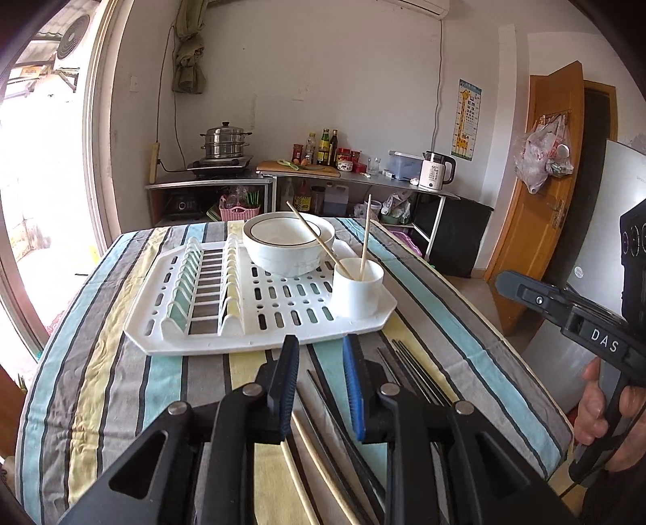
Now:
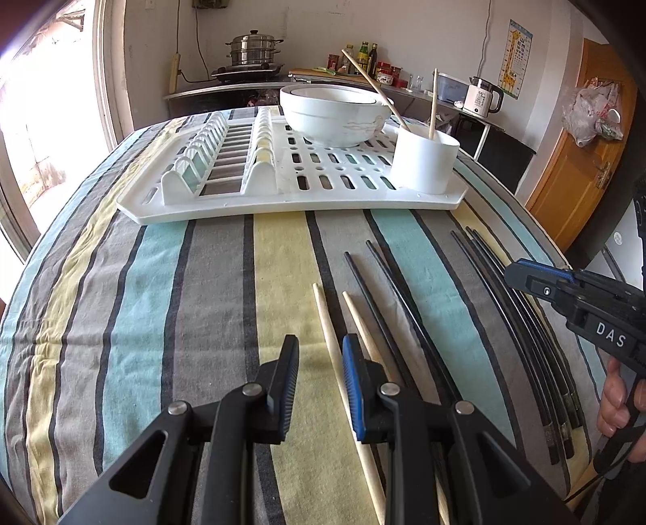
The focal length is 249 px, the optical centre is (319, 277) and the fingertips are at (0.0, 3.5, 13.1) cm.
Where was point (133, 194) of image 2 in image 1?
[135, 323]
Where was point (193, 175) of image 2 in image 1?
[180, 314]
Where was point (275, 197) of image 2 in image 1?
[242, 339]
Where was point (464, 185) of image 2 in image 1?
[394, 298]
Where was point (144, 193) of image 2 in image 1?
[144, 322]
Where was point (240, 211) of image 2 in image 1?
[219, 352]
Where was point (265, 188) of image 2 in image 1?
[235, 332]
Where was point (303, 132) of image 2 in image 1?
[262, 268]
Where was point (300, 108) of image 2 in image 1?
[258, 253]
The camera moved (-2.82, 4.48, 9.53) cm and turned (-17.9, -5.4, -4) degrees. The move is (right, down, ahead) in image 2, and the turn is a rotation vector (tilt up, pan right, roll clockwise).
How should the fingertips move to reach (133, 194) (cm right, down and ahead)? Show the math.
In image 1: (135, 323)
Lens distortion: too large to triangulate
Depth ≈ 19.1 cm
Right of the camera ≈ -18.9 cm
Down from the camera ≈ -8.4 cm
Offset = (right, down, depth) − fingertips = (-18.9, -8.4, 19.1) − (0.0, 3.5, 13.1) = (-18.9, -11.9, 6.0) cm
Would the fingertips close on that exact spot? no
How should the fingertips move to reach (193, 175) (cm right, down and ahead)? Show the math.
In image 1: (180, 314)
Lens distortion: too large to triangulate
Depth ≈ 20.8 cm
Right of the camera ≈ -12.4 cm
Down from the camera ≈ -10.0 cm
Offset = (right, down, depth) − fingertips = (-12.4, -10.0, 20.8) − (0.0, 3.5, 13.1) = (-12.4, -13.5, 7.7) cm
Would the fingertips close on that exact spot? no
